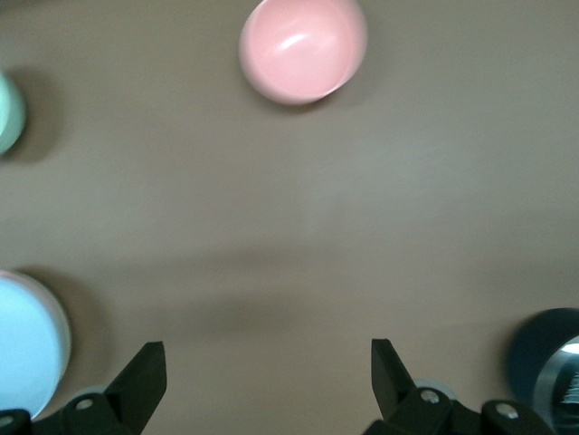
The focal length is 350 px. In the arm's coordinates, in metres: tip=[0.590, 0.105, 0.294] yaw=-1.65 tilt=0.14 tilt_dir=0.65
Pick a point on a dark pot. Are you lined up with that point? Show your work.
Dark pot: at (553, 362)
Where the gripper would land: (303, 260)
Error right in the image: about 0.269 m
Error up in the image: about -0.100 m
Image right, in the arm's axes = (cos(yaw), sin(yaw)) = (cos(-1.65), sin(-1.65)) = (-0.079, -0.997)
Image up, in the arm's axes = (-sin(yaw), cos(yaw)) = (0.997, -0.079)
Move = error right * image right + error up * image up = 0.269 * (-0.079, -0.997) + (-0.100) * (0.997, -0.079) = (-0.121, -0.260) m
Goal = tip + move = (0.590, 0.105) + (-0.121, -0.260) = (0.469, -0.155) m
Length of the move = sqrt((-0.121)^2 + (-0.260)^2) = 0.287 m
Lined up (within 0.02 m)? 0.287 >= 0.02, so no
